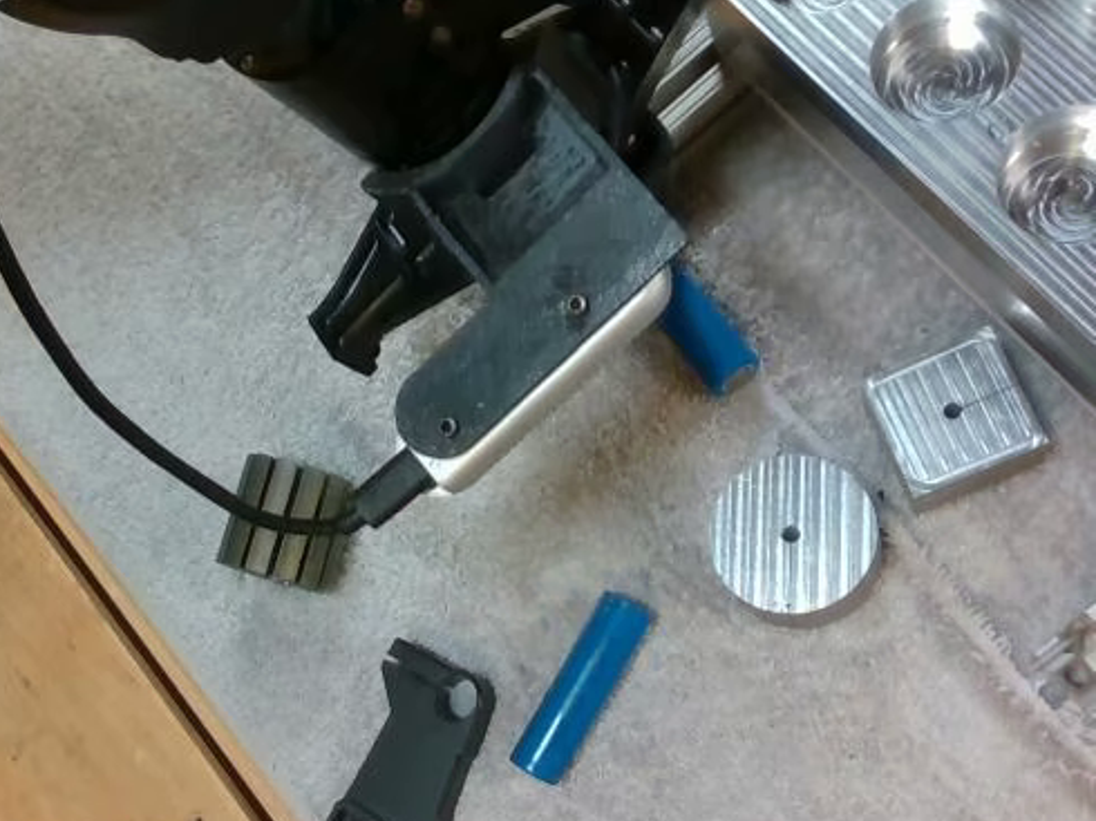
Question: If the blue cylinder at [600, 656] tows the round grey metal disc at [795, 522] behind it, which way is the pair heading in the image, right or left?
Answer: left

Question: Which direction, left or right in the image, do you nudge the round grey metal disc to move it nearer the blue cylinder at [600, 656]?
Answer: left

